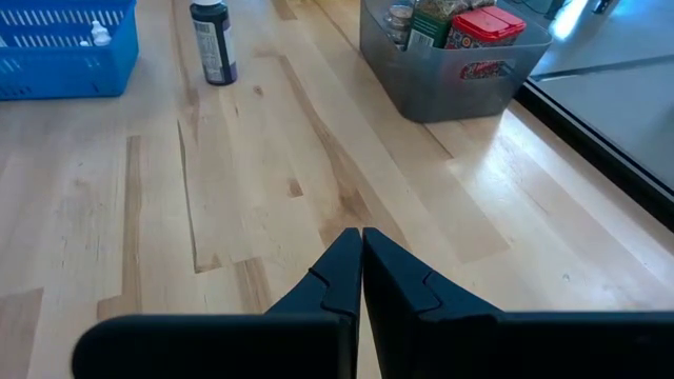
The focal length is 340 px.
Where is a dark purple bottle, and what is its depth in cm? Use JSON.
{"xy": [223, 57], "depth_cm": 34.8}
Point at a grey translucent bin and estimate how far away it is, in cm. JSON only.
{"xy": [434, 96], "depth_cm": 32.2}
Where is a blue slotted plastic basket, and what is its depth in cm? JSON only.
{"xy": [53, 68], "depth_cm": 30.4}
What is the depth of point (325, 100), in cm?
36.3
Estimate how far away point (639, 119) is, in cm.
190.8
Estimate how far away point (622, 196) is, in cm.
29.9
